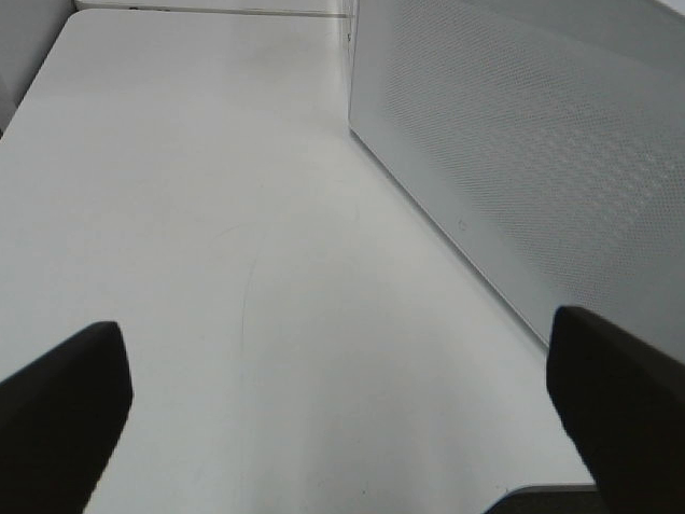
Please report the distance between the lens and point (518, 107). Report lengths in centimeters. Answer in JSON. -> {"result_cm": 32.9}
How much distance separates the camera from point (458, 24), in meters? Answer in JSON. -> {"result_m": 0.346}
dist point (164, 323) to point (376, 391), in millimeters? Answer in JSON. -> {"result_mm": 165}
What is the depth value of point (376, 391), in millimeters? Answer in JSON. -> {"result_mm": 380}
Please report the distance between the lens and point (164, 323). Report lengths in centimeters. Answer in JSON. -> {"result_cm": 40.3}
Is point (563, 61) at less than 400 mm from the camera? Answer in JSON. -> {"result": true}
